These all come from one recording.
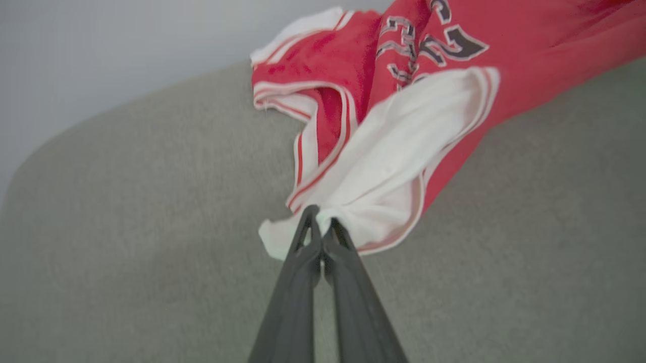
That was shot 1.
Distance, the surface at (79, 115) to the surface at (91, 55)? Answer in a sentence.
Taking depth into account, the surface at (79, 115) and the surface at (91, 55) are 12.8 centimetres apart.
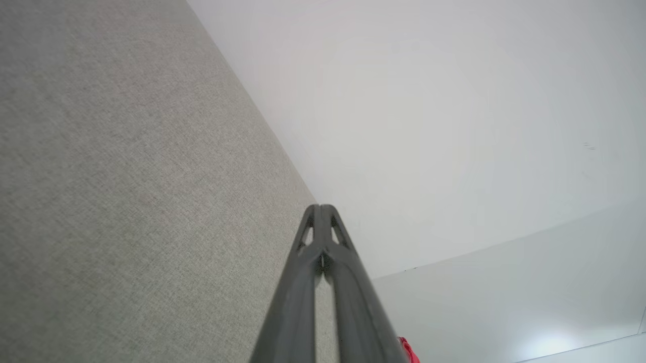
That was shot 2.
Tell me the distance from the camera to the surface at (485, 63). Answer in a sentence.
The distance between the camera and the surface at (485, 63) comes out to 47.3 centimetres.
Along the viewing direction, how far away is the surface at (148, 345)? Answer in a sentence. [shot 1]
The image puts the surface at (148, 345) at a depth of 18.8 centimetres.
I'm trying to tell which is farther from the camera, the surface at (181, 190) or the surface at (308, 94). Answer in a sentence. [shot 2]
Depth comparison of the surface at (181, 190) and the surface at (308, 94): the farther is the surface at (308, 94).
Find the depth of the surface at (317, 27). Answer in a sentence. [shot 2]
The z-distance from the camera to the surface at (317, 27) is 47.8 centimetres.
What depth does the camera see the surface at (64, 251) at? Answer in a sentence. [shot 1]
The camera is separated from the surface at (64, 251) by 22.9 centimetres.
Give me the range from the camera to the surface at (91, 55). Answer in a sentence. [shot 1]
Measured from the camera, the surface at (91, 55) is 32.4 centimetres away.
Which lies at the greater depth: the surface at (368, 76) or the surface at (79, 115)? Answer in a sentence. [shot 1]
Comparing the surface at (79, 115) and the surface at (368, 76), the more distant object is the surface at (79, 115).
